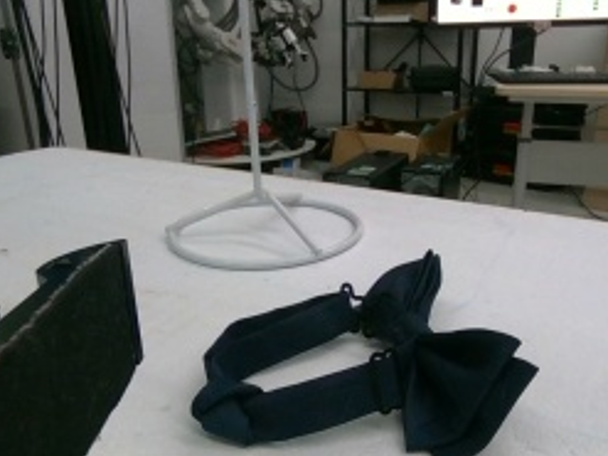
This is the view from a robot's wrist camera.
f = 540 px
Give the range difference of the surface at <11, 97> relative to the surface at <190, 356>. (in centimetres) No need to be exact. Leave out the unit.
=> 190
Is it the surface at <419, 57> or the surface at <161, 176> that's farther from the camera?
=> surface at <419, 57>
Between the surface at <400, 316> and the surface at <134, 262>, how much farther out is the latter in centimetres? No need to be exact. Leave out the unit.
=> 12
